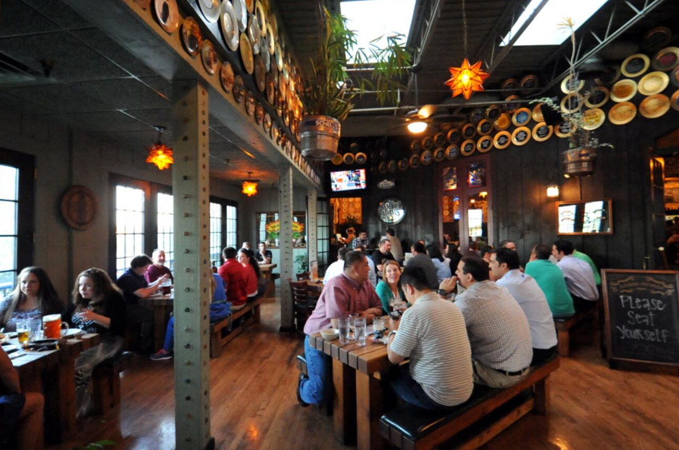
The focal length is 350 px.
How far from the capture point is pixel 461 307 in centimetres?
241

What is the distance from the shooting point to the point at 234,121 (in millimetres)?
3413

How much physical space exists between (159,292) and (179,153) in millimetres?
3246

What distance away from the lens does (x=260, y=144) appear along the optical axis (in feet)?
14.2

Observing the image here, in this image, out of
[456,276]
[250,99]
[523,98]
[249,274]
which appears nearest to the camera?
[250,99]

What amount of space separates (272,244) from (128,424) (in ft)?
27.9

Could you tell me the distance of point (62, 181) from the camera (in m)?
4.53

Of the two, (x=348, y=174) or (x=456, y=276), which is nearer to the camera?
(x=456, y=276)

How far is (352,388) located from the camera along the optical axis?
2719 millimetres

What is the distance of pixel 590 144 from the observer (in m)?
5.36

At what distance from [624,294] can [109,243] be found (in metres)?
6.74

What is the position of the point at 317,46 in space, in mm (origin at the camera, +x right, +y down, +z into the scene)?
(-177, -1445, 2838)

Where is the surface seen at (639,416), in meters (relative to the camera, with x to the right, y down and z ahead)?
(2.46, 1.57, 2.95)

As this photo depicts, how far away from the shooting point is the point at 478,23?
199 inches

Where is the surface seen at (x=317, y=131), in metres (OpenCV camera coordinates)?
(-0.16, -0.69, 2.62)

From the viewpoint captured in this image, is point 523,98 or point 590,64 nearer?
point 590,64

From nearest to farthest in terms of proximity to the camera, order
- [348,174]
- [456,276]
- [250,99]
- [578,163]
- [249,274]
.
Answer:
[250,99], [456,276], [578,163], [249,274], [348,174]

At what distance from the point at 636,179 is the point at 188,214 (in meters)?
6.82

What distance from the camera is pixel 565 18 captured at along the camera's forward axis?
15.6 ft

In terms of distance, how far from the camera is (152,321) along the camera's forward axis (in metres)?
4.73

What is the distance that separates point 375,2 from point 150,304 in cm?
492

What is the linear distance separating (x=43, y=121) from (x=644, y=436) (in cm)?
666

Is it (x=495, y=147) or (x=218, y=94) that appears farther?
(x=495, y=147)
